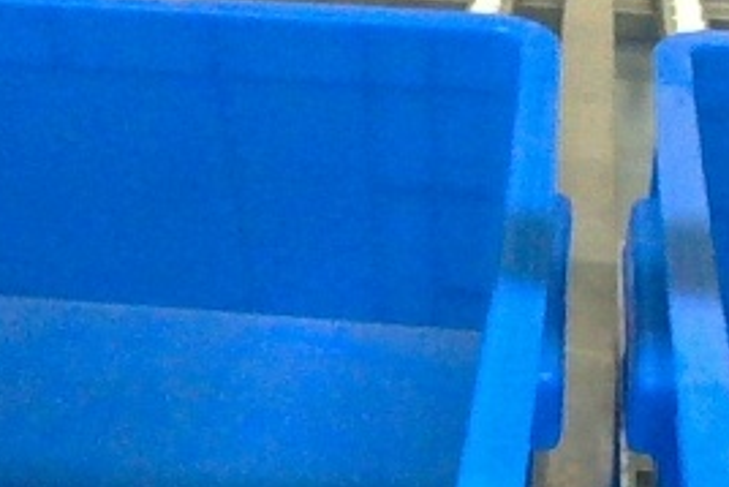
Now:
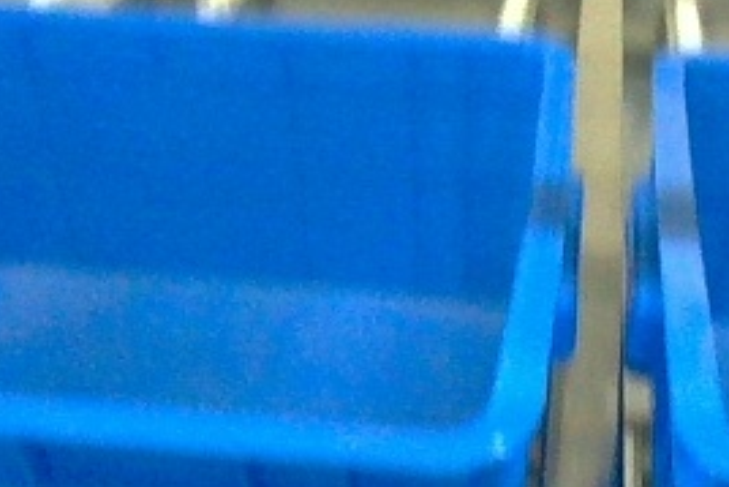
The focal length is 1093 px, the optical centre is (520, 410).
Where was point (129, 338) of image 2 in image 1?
[39, 376]
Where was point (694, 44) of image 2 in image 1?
[696, 22]
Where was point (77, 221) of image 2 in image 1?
out of view
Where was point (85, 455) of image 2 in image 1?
out of view
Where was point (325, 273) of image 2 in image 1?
[270, 294]
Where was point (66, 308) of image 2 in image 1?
out of view
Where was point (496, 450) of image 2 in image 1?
out of view
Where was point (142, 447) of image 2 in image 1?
out of view
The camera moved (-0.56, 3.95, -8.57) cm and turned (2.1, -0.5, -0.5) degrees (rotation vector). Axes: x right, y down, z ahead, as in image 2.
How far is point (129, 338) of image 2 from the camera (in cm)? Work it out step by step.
Match in image 1: (39, 376)
Lens distortion: small
With the camera's turn undone = (39, 376) rotated by (-2.1, 0.5, 0.5) degrees = (51, 412)
Shift in x = 51 - 129 = -78 px
Pixels from centre = 51 - 520 = -469 px
Depth = (focal length * move right - pixels from centre * move ahead) / shift = (1093 * (-0.56) - (-469) * (-8.57)) / (-78) = (-612.08 - 4019.33) / (-78) = -4631.41 / (-78) = 59.4 cm
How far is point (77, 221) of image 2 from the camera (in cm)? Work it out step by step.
Match in image 1: out of view, so can't triangulate
Depth ~ 61.5 cm
